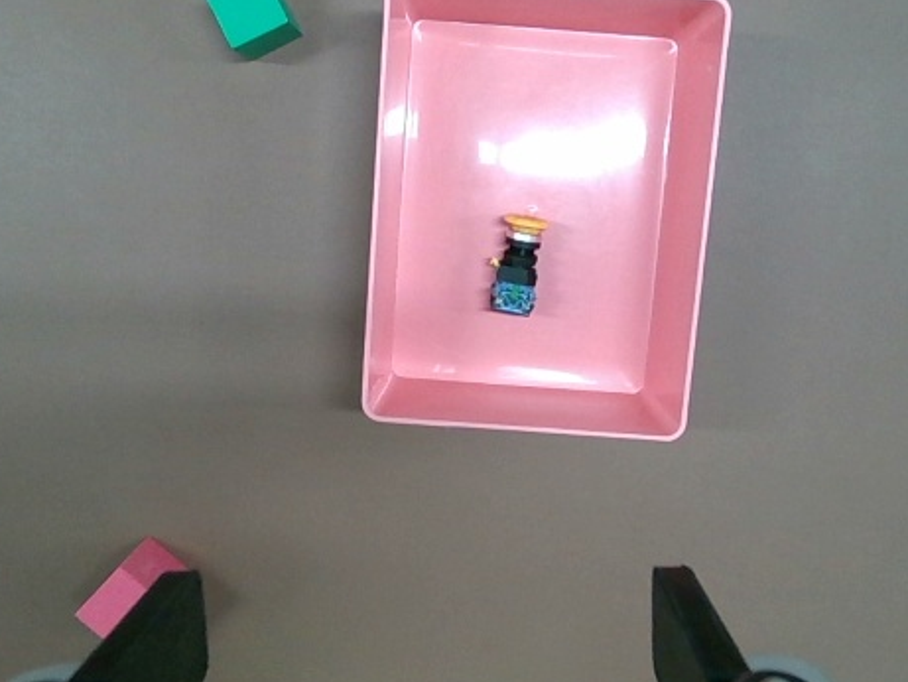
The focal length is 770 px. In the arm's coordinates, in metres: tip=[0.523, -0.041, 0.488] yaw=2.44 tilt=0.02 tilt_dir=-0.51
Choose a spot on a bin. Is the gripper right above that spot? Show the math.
Bin: pixel (379, 219)
Where the gripper would land: (472, 303)
Offset right in the picture ≈ -0.067 m
Offset up in the picture ≈ 0.073 m
Picture right, in the arm's axes = (cos(yaw), sin(yaw)) = (cos(2.44), sin(2.44)) = (-0.764, 0.645)
Picture up, in the arm's axes = (-sin(yaw), cos(yaw)) = (-0.645, -0.764)
Move = offset right * picture right + offset up * picture up = -0.067 * (-0.764, 0.645) + 0.073 * (-0.645, -0.764) = (0.004, -0.099) m
Target = tip + move = (0.523, -0.041) + (0.004, -0.099) = (0.527, -0.140) m
Distance to move = sqrt(0.004^2 + (-0.099)^2) = 0.099 m
Lined up (within 0.02 m)? 0.099 >= 0.02, so no
